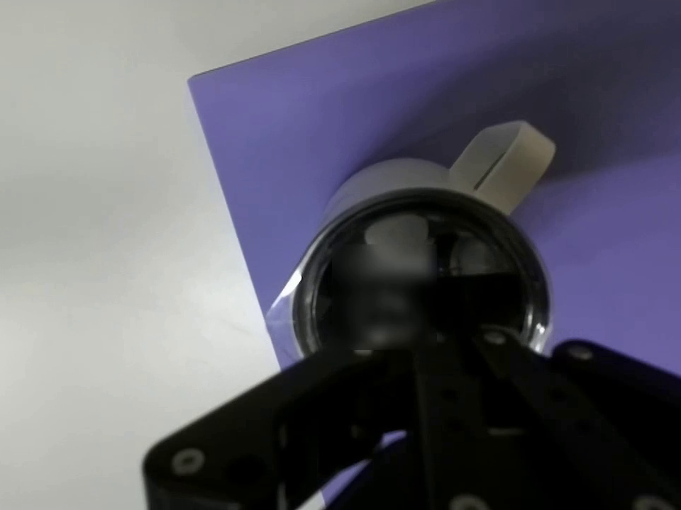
How far away from the viewer does the spot at <133, 60> sit? Use millimeters. Roughly 256 millimetres.
How far would I have to move to get from the spot at <133, 60> to the spot at <362, 70> in a straight line? Use millimeters. Roughly 112 millimetres.
distance camera the spot at <327, 193>
Use millimeters. Roughly 266 millimetres.
Okay, the spot at <521, 268> versus the spot at <134, 65>: which one's closer to the camera? The spot at <521, 268>.
Please report the distance between the lens and the spot at <130, 299>. Use millimeters. Roughly 294 millimetres.
